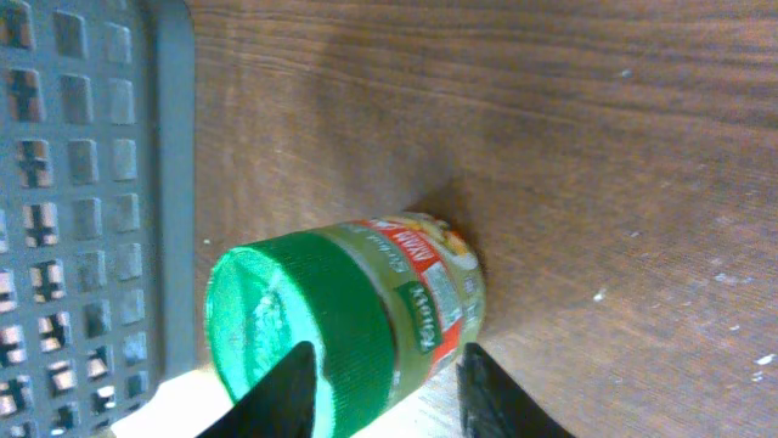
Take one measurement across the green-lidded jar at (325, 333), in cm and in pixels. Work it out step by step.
Actual size ≈ 9.7 cm
Edges: (212, 356), (483, 302)
Apparent size = √((483 − 212)² + (356 − 302)²) = 276 px
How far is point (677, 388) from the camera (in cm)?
12.1
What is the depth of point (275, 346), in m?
0.112
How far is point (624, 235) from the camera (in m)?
0.125
